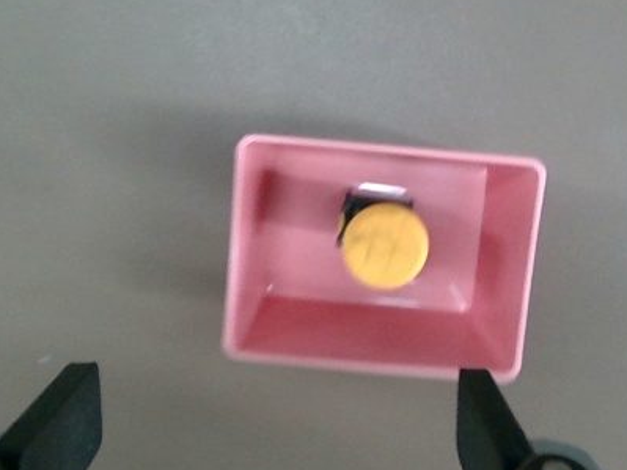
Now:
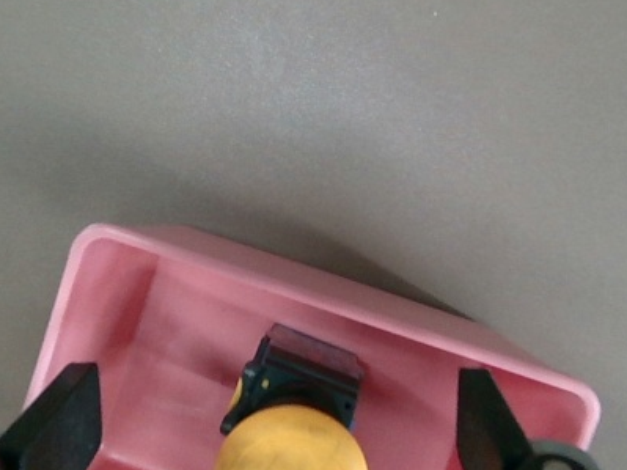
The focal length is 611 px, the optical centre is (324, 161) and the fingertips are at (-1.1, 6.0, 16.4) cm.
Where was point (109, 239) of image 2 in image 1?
[256, 142]
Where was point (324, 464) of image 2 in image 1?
[400, 228]
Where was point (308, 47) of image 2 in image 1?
[330, 7]
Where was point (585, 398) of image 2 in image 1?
[537, 168]
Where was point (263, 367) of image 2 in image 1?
[353, 202]
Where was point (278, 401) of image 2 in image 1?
[368, 205]
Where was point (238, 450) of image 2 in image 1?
[353, 232]
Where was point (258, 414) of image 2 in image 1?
[359, 213]
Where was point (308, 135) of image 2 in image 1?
[344, 64]
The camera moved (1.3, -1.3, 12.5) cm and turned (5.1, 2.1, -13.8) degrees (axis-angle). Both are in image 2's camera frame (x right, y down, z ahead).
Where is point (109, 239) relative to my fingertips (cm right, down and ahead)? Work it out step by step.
Match in image 1: (256, 142)
Lens distortion: small
Without the rotation = (256, 142) rotated by (-5.1, -2.1, 13.8) degrees = (233, 177)
Parallax in x = 233 - 109 = 124 px
Pixels from centre = 233 - 324 = -91 px
Depth = (focal length × move right - pixels from centre × move ahead) / parallax = (611 × 1.3 - (-91) × 12.5) / 124 = (794.3 - (-1137.5)) / 124 = 1931.8 / 124 = 15.6 cm
Right of the camera = (x - centre x) × depth / focal length = (109 - 324) × 15.6 / 611 = -5.5 cm
Down from the camera = (y - centre y) × depth / focal length = (239 - 161) × 15.6 / 611 = 2.0 cm
From the fingertips = (right, down, depth) - fingertips = (-5.5, 2.0, 15.6) - (-1.1, 6.0, 16.4) = (-4.4, -4.0, -0.8) cm
Between the fingers? no
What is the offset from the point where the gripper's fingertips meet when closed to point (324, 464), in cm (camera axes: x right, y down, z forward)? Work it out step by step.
Match in image 1: (400, 228)
Lens distortion: small
Without the rotation = (400, 228) rotated by (-5.1, -2.1, 13.8) degrees = (354, 297)
Parallax in y = 297 - 464 = -167 px
Pixels from centre = 297 - 161 = 136 px
Depth = (focal length × move down - pixels from centre × move ahead) / parallax = (611 × (-1.3) - 136 × 12.5) / (-167) = (-794.3 - 1700) / (-167) = -2494.3 / (-167) = 14.9 cm
Right of the camera = (x - centre x) × depth / focal length = (324 - 324) × 14.9 / 611 = 0.0 cm
Down from the camera = (y - centre y) × depth / focal length = (464 - 161) × 14.9 / 611 = 7.4 cm
From the fingertips = (right, down, depth) - fingertips = (0.0, 7.4, 14.9) - (-1.1, 6.0, 16.4) = (1.1, 1.4, -1.5) cm
Between the fingers? maybe
